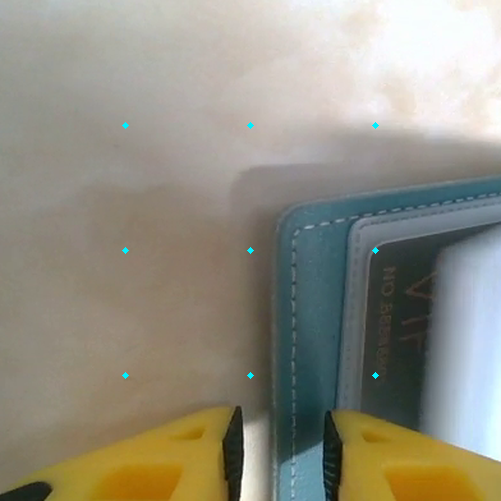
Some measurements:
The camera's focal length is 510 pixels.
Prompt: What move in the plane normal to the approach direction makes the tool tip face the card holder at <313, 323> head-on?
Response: 0.5cm right, 2.3cm up

